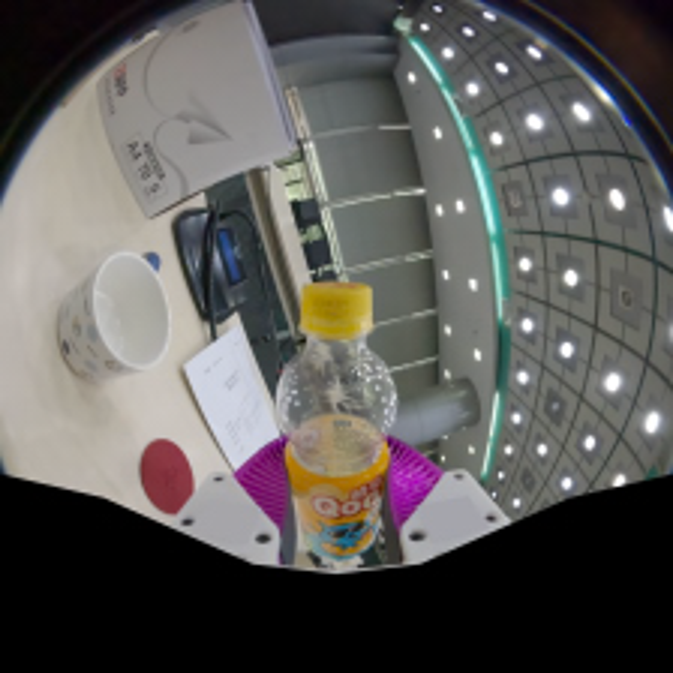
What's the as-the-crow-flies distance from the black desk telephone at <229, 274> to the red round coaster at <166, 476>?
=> I'd say 35.3 cm.
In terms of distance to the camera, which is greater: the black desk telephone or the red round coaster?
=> I think the black desk telephone.
